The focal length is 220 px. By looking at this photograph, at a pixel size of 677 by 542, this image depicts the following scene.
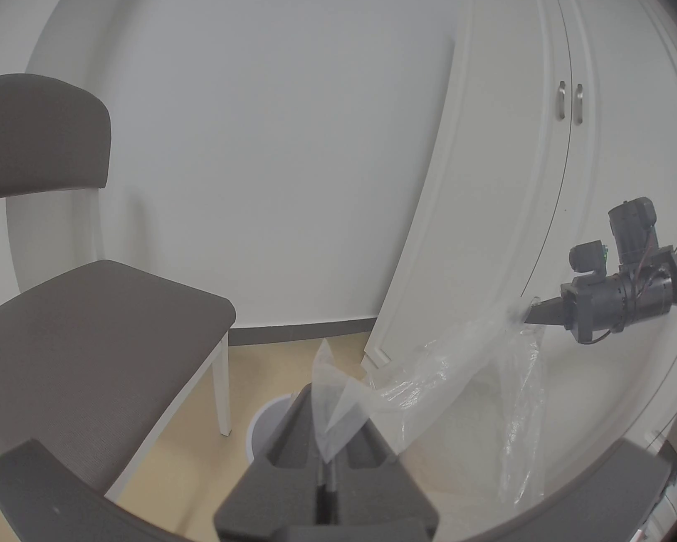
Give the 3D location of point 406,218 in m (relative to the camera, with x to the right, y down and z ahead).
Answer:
(0.319, -0.245, 0.966)

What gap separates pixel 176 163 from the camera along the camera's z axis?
466mm

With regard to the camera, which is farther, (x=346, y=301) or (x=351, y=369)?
(x=346, y=301)

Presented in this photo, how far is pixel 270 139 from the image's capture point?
0.567 metres

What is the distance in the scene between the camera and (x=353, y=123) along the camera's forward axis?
660 millimetres

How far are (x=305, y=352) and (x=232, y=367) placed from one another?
12.40 inches

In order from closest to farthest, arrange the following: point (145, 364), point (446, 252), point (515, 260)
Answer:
point (145, 364) < point (515, 260) < point (446, 252)

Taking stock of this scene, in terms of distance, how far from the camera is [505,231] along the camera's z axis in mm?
445

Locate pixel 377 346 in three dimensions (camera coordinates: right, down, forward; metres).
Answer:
(0.156, 0.292, 0.807)

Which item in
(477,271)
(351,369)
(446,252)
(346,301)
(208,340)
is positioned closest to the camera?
(208,340)

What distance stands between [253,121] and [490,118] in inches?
26.38

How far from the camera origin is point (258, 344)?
2.785ft

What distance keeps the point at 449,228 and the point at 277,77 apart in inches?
26.52

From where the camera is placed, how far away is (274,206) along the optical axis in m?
0.663

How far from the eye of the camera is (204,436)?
0.427 meters

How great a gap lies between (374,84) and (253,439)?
1.063 m

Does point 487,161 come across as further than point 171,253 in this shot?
No

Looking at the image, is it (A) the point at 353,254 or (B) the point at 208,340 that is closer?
(B) the point at 208,340

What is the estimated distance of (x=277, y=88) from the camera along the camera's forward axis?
506 mm

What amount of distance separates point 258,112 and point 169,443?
0.955m

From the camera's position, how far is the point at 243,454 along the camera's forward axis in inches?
16.68

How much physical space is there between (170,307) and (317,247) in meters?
0.583

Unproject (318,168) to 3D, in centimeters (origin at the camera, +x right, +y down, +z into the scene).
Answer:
(-6.5, -34.6, 68.0)
